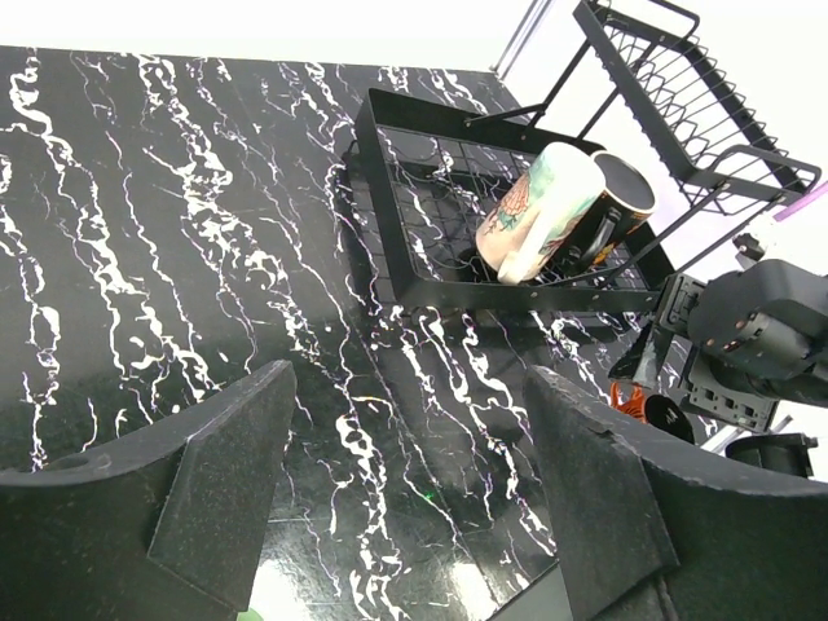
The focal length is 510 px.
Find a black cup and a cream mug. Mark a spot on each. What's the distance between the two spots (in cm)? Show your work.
Black cup: at (625, 203), depth ≈ 58.2 cm
Cream mug: at (531, 223), depth ≈ 54.0 cm
Offset across the image ≈ 12.4 cm
Depth offset = 58.2 - 54.0 = 4.2 cm
Distance = sqrt(offset across the image^2 + depth offset^2) = sqrt(12.4^2 + 4.2^2) = 13.1 cm
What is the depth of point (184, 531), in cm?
8.3
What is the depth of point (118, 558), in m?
0.065
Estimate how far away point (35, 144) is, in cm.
47.6
